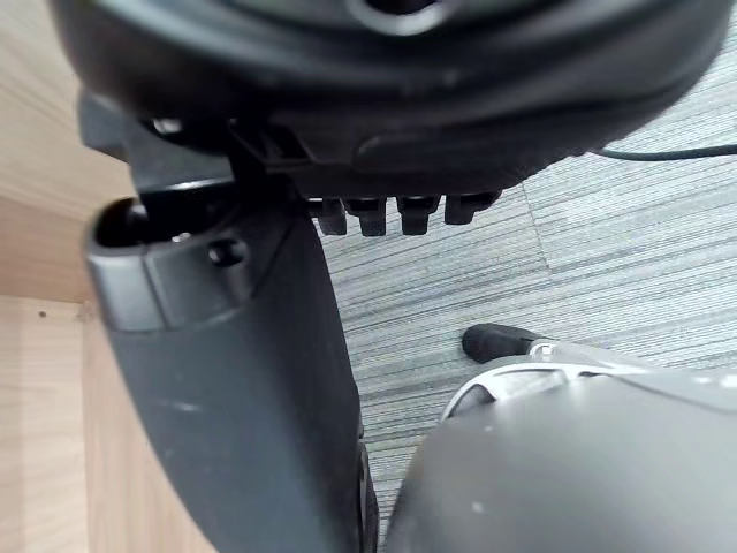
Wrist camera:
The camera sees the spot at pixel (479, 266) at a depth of 59 cm.
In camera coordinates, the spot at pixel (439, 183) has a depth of 7 cm.
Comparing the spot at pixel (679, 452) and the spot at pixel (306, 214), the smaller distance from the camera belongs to the spot at pixel (306, 214).
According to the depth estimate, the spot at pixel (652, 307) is 50 cm from the camera.
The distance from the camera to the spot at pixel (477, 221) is 60 cm.
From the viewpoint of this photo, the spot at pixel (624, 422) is 12 cm away.
